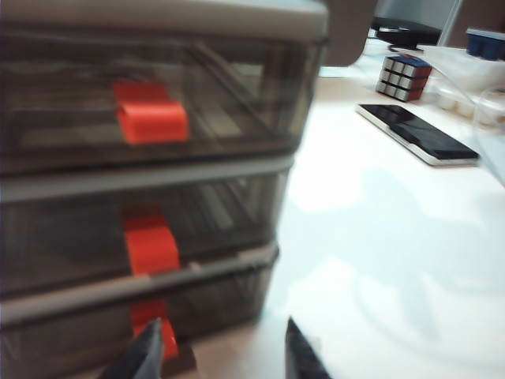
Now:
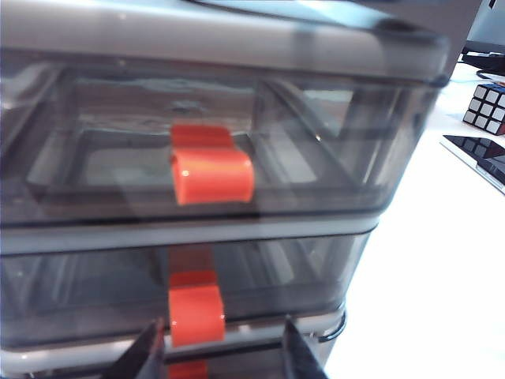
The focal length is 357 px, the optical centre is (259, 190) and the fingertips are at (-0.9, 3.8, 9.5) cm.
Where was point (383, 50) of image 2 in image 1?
[279, 16]
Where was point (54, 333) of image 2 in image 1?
[18, 284]
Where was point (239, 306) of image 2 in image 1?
[187, 246]
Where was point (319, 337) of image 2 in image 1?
[259, 267]
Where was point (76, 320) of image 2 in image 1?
[38, 271]
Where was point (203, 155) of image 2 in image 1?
[145, 103]
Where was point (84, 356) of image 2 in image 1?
[47, 302]
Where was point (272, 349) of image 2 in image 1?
[219, 281]
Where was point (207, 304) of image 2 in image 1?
[160, 240]
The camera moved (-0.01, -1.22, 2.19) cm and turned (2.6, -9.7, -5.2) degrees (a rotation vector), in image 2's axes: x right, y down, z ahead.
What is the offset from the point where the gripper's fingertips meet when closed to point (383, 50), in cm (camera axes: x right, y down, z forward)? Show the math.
Same point in image 1: (279, 16)
Lens distortion: small
Corrected for the turn = (279, 16) rotated by (-2.6, 9.7, 5.2) degrees = (355, 36)
Shift in x = 355 - 383 = -28 px
Pixels from centre = 355 - 259 = 96 px
Depth = (focal length * move right - pixels from centre * move ahead) / shift = (357 * (-0.01) - 96 * 2.19) / (-28) = (-3.57 - 210.24) / (-28) = -213.81 / (-28) = 7.6 cm
Right of the camera = (x - centre x) * depth / focal length = (383 - 259) * 7.6 / 357 = 2.6 cm
Down from the camera = (y - centre y) * depth / focal length = (50 - 190) * 7.6 / 357 = -3.0 cm
Offset = (right, down, depth) - fingertips = (2.6, -3.0, 7.6) - (-0.9, 3.8, 9.5) = (3.5, -6.8, -1.9) cm
If I closed now, would that point be between the fingertips? no
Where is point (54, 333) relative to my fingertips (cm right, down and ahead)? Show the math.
Same point in image 1: (18, 284)
Lens distortion: small
Corrected for the turn = (18, 284) rotated by (-2.6, 9.7, 5.2) degrees = (88, 274)
Shift in y = 274 - 333 = -59 px
Pixels from centre = 274 - 190 = 84 px
Depth = (focal length * move down - pixels from centre * move ahead) / shift = (357 * (-1.22) - 84 * 2.19) / (-59) = (-435.54 - 183.96) / (-59) = -619.5 / (-59) = 10.5 cm
Right of the camera = (x - centre x) * depth / focal length = (54 - 259) * 10.5 / 357 = -6.0 cm
Down from the camera = (y - centre y) * depth / focal length = (333 - 190) * 10.5 / 357 = 4.2 cm
Offset = (right, down, depth) - fingertips = (-6.0, 4.2, 10.5) - (-0.9, 3.8, 9.5) = (-5.1, 0.4, 1.0) cm
If I closed now, would that point be between the fingertips? no
